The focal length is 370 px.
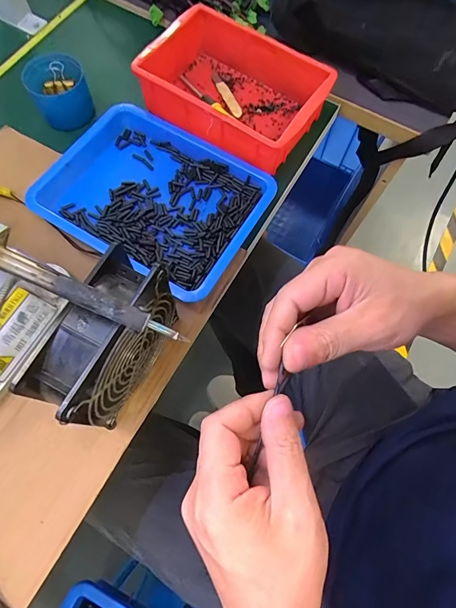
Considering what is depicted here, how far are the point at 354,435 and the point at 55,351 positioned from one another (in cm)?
37.0

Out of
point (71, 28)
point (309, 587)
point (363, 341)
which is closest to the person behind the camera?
point (309, 587)

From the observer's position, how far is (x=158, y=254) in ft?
1.25

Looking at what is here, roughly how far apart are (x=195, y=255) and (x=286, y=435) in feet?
0.73

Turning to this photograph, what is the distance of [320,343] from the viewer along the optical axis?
22.5cm

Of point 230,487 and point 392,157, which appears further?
point 392,157

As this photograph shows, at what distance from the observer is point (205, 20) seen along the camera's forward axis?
17.65 inches

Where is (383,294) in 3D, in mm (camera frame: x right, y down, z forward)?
(100, -6, 236)

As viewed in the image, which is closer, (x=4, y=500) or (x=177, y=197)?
(x=4, y=500)

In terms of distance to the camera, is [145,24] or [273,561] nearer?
[273,561]

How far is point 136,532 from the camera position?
0.42 m

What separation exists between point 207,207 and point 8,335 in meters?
0.23

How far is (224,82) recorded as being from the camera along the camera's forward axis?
0.48m

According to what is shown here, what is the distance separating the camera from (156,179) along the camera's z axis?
41.9 centimetres

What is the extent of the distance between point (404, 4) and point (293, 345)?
1.549 ft

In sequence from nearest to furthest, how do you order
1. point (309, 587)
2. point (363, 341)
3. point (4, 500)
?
point (309, 587) → point (363, 341) → point (4, 500)

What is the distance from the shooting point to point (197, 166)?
42.6 cm

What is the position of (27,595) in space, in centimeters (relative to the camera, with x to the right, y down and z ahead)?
(-15.6, 22.7, 28.8)

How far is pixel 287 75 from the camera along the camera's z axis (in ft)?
1.51

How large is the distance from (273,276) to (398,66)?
31.4cm

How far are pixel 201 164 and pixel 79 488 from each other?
34.9 centimetres

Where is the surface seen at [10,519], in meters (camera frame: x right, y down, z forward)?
(-0.180, 0.178, 0.305)

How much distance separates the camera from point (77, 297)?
0.711 ft
